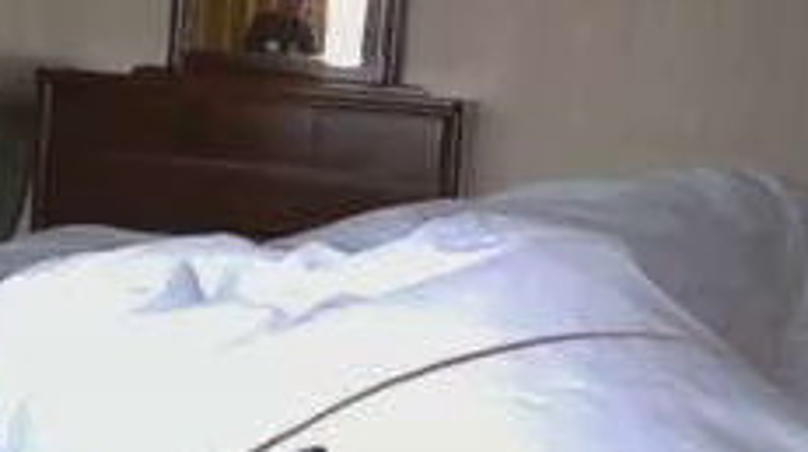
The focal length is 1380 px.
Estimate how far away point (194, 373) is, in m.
0.65
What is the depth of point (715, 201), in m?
1.67
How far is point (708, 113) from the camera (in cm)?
397.8
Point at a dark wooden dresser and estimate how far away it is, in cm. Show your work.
Position in the image: (257, 155)
Endpoints: (38, 142), (461, 163)
Size in pixels = √((461 − 38)² + (163 − 142)²) = 424 px
Actual size ≈ 109.7 cm
Depth = focal length × actual size ÷ size in pixels = 1380 × 109.7 ÷ 424 = 357.0 cm
